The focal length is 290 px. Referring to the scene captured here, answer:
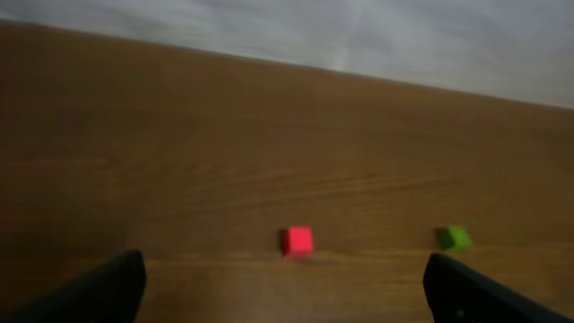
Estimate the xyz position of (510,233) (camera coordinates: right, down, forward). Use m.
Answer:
(0.348, 0.108, 0.435)

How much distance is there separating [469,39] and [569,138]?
36.5cm

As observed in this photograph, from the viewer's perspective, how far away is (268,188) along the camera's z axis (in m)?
0.39

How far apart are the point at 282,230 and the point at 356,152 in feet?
0.66

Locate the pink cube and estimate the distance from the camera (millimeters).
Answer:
(299, 241), 325 millimeters

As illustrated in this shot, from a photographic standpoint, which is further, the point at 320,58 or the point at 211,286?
the point at 320,58

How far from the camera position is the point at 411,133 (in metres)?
0.55

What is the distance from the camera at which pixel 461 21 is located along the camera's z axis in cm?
56.4

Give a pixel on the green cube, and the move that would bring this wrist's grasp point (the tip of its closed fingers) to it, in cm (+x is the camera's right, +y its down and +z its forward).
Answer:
[455,237], offset (23.5, 6.5, 29.3)

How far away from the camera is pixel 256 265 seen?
1.043ft

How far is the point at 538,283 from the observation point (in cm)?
38.4

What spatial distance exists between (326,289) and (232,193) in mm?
159

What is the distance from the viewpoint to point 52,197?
315 millimetres

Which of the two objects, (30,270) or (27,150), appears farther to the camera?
(27,150)

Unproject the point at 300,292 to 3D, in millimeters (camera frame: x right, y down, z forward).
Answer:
(22, 138, 308)

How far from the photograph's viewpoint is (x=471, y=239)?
0.41 metres

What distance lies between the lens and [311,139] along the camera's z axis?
1.556 ft

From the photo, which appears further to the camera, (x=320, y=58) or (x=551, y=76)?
(x=551, y=76)

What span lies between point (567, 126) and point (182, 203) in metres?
0.93
